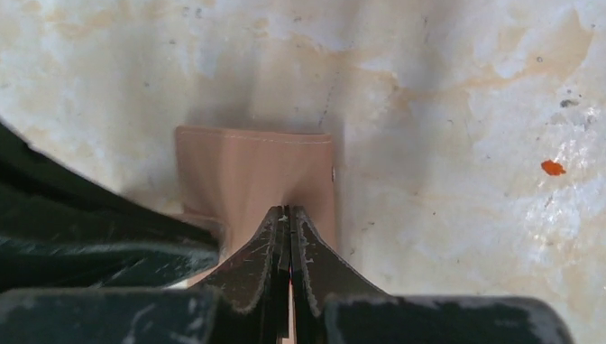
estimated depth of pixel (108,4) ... 18.3 centimeters
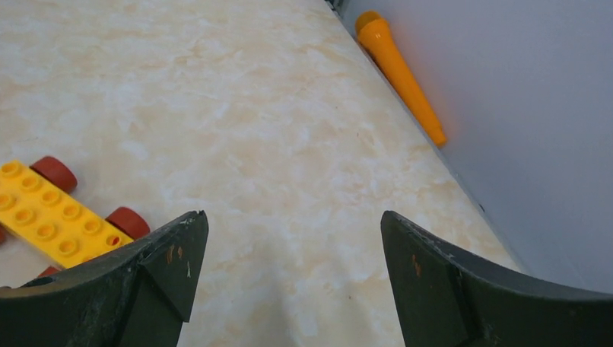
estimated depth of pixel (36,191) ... 19.4 centimeters
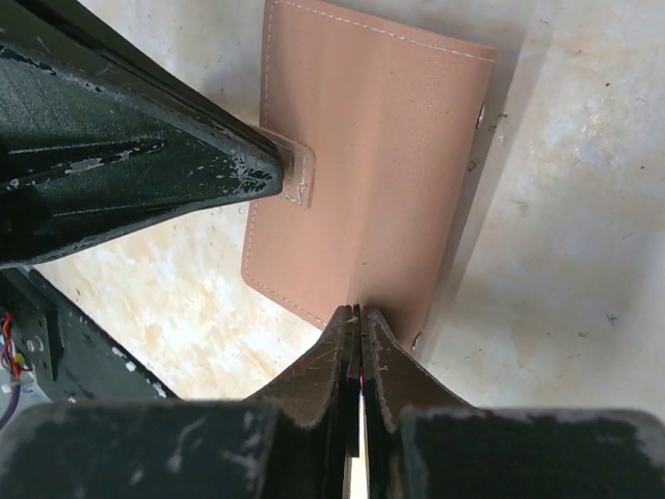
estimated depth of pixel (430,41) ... 11.5 centimeters
